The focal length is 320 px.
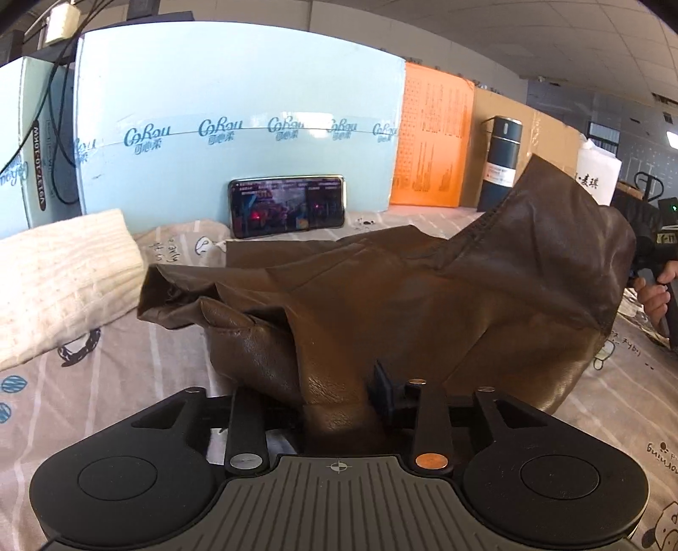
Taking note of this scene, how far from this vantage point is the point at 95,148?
0.767 feet

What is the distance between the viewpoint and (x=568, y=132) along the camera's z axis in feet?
2.017

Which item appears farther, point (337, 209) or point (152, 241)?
point (337, 209)

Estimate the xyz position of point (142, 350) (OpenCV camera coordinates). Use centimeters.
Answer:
(-13.6, 4.1, 18.4)

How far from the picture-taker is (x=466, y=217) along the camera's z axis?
53.5 cm

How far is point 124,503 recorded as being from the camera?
0.128 feet

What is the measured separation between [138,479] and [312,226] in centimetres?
39.6

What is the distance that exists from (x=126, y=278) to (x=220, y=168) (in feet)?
0.619

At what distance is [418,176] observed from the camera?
1.927 feet

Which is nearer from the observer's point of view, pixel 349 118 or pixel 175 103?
pixel 175 103

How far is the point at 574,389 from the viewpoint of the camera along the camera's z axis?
172mm

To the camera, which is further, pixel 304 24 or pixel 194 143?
pixel 304 24

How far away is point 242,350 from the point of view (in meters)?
0.098

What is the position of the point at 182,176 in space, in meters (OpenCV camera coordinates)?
(-0.182, -0.131, 0.313)

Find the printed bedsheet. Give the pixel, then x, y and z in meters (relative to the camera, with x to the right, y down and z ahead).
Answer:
(127,360), at (-0.143, 0.046, 0.173)

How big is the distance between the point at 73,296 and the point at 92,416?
0.101 m

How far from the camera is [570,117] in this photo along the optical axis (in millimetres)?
4172

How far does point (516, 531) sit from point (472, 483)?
0.60 inches
